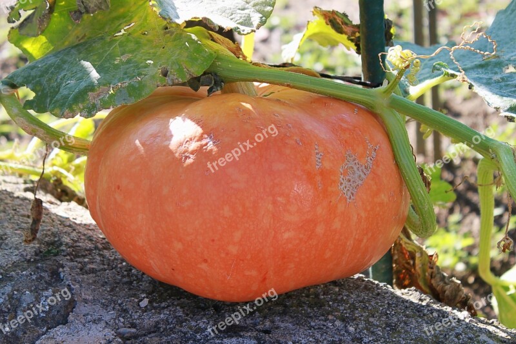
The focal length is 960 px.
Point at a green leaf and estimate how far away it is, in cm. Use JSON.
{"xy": [326, 33], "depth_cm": 109.1}
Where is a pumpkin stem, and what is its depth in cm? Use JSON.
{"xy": [240, 88], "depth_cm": 93.8}
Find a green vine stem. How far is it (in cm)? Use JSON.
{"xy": [409, 173], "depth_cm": 89.2}
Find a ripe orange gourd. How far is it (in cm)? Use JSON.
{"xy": [245, 188], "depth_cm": 82.9}
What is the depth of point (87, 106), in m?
0.845
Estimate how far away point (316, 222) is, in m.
0.845
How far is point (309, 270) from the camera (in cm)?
86.8
